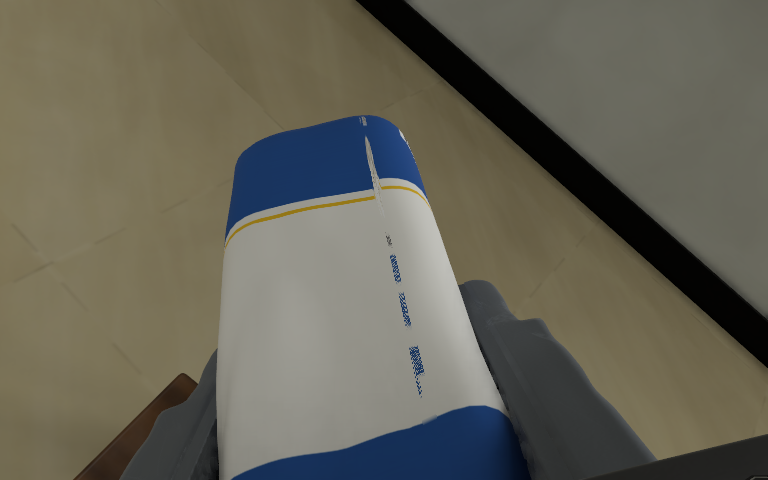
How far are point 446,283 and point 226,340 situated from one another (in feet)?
0.16

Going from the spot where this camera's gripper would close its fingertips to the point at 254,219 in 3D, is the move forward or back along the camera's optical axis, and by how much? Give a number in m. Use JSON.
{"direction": "back", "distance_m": 0.020}

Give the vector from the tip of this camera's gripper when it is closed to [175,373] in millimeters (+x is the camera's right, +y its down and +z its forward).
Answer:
(-340, 190, 875)

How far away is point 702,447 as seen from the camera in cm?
146.8

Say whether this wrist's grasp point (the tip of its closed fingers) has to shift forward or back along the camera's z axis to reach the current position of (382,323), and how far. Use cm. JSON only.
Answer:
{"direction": "back", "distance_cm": 5.5}

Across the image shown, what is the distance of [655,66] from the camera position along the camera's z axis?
5.176 feet

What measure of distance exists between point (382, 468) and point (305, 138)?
0.11 m

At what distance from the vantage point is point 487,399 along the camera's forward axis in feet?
0.36

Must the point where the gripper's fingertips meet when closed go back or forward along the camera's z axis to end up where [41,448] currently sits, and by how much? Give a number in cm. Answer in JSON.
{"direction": "forward", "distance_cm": 73.1}

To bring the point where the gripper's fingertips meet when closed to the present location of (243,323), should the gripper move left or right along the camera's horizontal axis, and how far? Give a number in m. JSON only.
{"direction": "left", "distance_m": 0.024}

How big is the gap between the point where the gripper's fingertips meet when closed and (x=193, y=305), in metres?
1.02

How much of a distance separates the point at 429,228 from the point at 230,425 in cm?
6.7

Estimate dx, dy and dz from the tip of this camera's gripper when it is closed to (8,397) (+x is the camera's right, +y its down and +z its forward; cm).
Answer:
(-54.4, 20.0, 75.1)

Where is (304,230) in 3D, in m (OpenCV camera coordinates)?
(-0.019, -0.002, 0.155)

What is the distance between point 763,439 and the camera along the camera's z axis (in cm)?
7.0

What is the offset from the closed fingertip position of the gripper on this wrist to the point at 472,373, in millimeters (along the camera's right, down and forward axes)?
(22, -7, -69)

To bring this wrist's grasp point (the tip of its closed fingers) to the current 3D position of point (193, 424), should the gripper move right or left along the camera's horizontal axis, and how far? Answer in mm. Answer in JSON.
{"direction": "left", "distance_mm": 33}

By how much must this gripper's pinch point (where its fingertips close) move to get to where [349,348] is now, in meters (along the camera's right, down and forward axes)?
(-0.001, -0.010, -0.057)

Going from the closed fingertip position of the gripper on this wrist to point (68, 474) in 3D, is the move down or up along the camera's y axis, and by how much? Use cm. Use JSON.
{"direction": "down", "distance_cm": 30.3}

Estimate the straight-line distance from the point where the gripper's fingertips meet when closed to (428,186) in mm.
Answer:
1440
